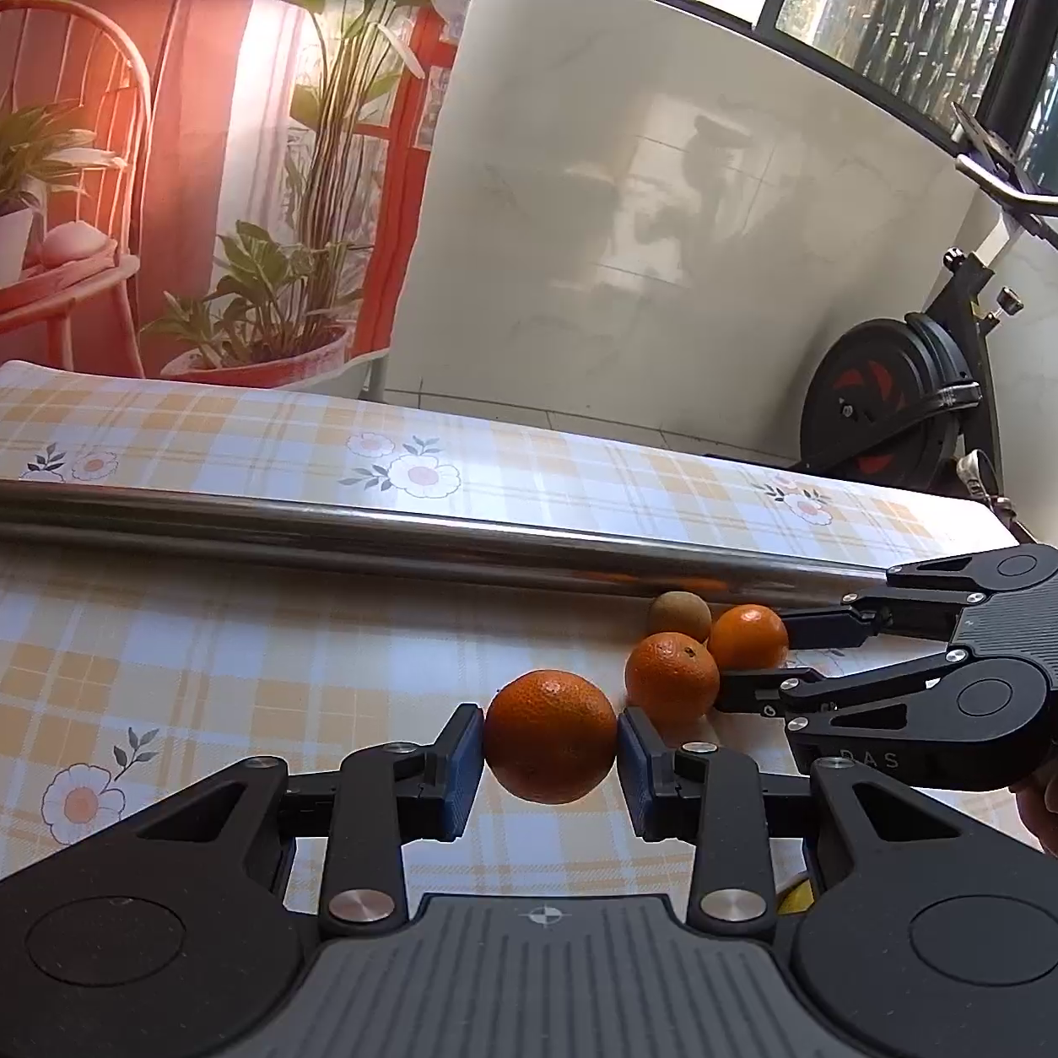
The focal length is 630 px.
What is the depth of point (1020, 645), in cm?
16.2
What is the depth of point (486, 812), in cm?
19.7
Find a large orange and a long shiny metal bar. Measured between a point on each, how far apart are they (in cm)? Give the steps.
Large orange: pixel (551, 725), depth ≈ 14.0 cm
Long shiny metal bar: pixel (218, 527), depth ≈ 22.9 cm
Gap in the image plane ≈ 14.3 cm
Depth gap = 22.9 - 14.0 = 8.9 cm
Distance = sqrt(gap in the image plane^2 + depth gap^2) = sqrt(14.3^2 + 8.9^2) = 16.8 cm
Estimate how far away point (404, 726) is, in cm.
21.3
